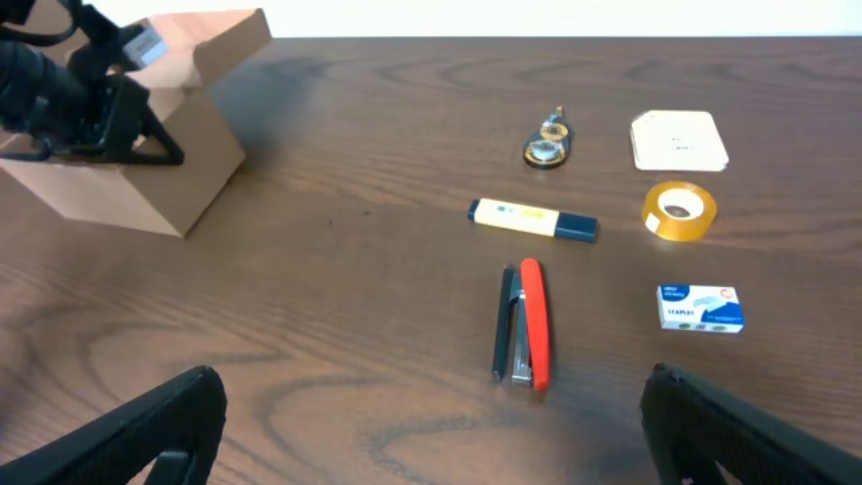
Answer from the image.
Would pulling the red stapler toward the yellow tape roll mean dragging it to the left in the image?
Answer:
no
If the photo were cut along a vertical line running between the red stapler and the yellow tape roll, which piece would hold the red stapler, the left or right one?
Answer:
left
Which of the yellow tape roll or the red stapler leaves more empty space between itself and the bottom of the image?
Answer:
the yellow tape roll
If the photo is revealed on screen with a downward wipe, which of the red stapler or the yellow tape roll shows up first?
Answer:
the yellow tape roll
